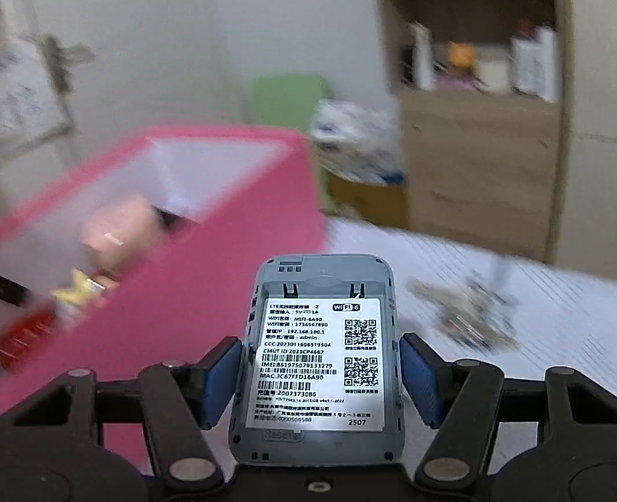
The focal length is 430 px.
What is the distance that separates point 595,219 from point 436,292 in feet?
2.99

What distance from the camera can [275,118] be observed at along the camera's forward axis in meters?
1.79

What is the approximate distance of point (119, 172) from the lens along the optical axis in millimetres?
412

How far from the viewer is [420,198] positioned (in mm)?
1271

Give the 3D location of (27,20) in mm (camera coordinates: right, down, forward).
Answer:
(-877, -713, 984)

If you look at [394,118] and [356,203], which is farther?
[356,203]

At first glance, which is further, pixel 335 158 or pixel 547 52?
pixel 335 158

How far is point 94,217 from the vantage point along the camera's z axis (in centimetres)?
39.6

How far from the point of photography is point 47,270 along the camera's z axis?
14.09 inches

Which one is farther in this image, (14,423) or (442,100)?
(442,100)

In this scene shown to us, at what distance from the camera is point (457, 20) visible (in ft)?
3.64

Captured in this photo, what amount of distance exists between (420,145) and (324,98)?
1.961 feet

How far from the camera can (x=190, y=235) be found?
24.3 centimetres

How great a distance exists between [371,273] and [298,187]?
195 millimetres

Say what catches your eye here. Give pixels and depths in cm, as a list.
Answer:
- box [220,253]: 26.9 cm
- grey pocket router [324,276]: 14.6 cm

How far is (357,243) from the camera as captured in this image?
381 mm

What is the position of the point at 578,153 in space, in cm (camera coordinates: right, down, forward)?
(65.5, -23.8, 88.2)

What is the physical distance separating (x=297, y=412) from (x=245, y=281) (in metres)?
0.19
